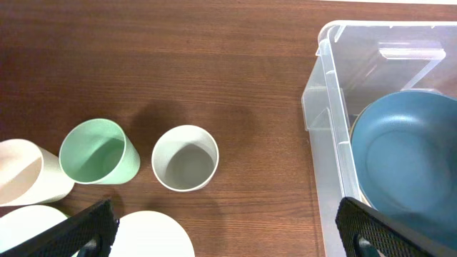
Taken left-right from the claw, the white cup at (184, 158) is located 6.8 cm left.
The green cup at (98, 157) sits 29.8 cm from the gripper's fingertips.
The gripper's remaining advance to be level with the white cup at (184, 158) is 22.4 cm.
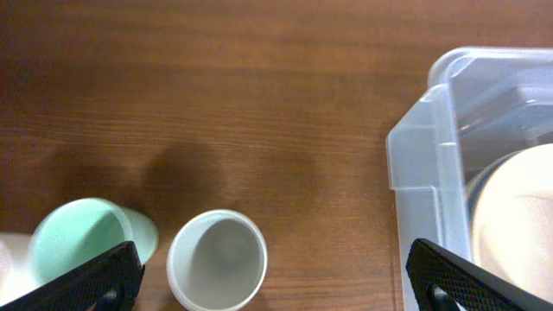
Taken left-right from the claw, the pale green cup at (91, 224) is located 18.0 cm left.
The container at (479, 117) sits 28.2 cm from the gripper's fingertips.
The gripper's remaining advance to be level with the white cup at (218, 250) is 15.3 cm.
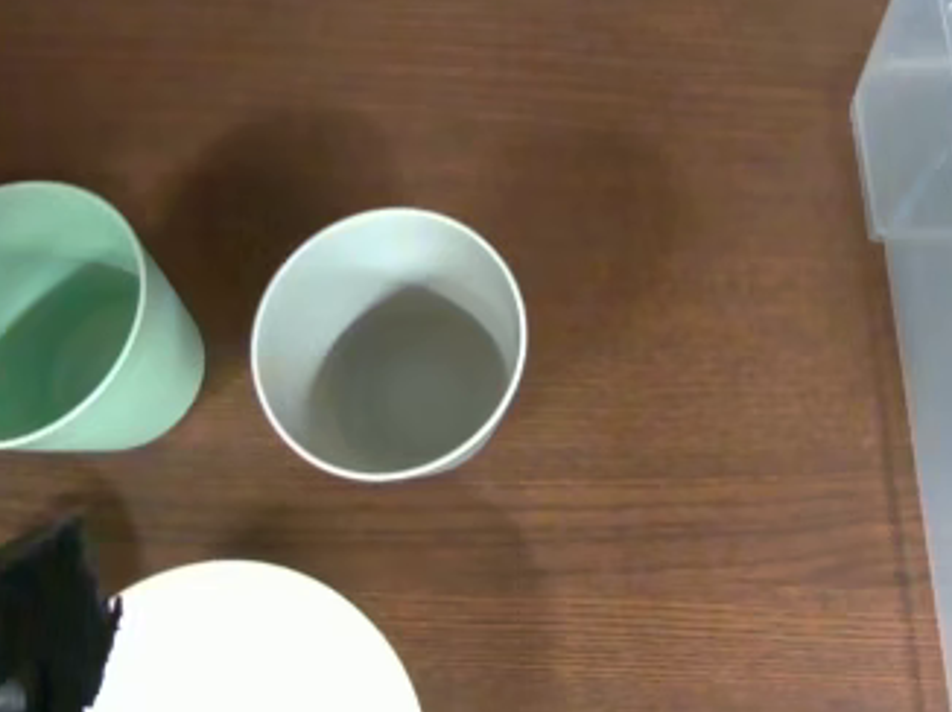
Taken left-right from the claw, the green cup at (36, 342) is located 18.6 cm left.
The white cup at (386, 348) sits 26.1 cm from the gripper's fingertips.
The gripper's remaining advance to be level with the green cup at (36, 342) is 20.7 cm.
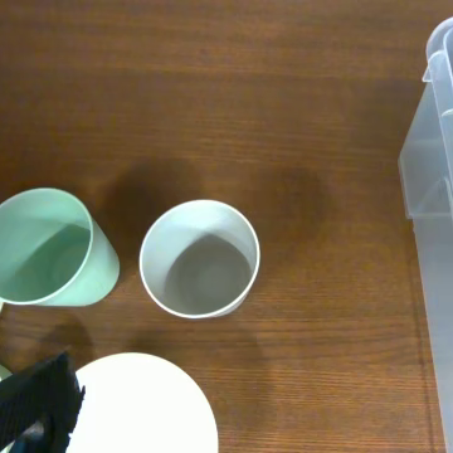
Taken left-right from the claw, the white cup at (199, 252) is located 6.7 cm left.
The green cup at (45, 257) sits 29.7 cm from the gripper's fingertips.
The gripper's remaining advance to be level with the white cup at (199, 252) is 23.0 cm.
